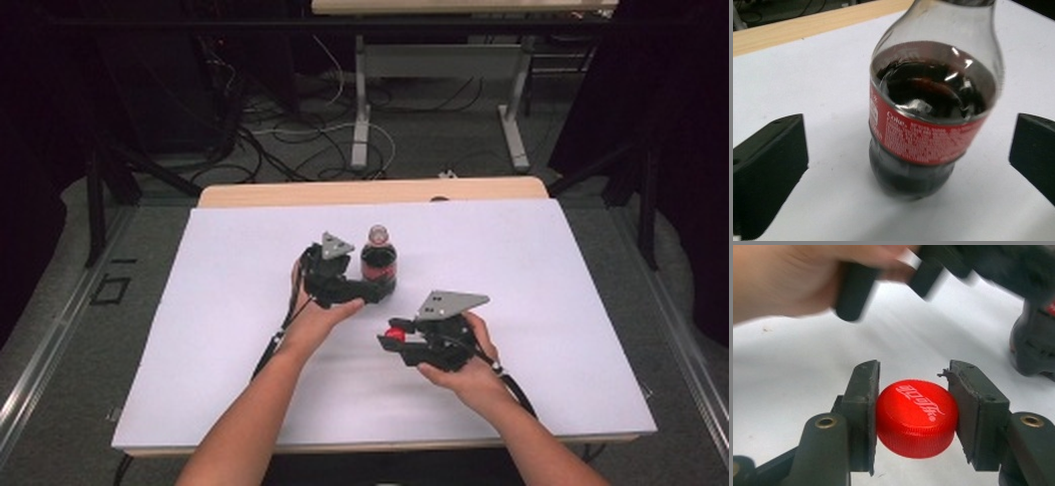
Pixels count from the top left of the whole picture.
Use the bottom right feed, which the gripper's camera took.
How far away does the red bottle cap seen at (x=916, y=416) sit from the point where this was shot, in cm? 8.4 cm or so.
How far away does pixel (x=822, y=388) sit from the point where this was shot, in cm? 21.9 cm or so.
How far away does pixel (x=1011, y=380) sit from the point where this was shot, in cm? 20.9 cm or so.
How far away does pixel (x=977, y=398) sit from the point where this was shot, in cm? 7.5 cm or so.
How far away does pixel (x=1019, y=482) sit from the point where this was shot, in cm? 6.6 cm or so.
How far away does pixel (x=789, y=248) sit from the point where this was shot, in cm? 13.4 cm or so.
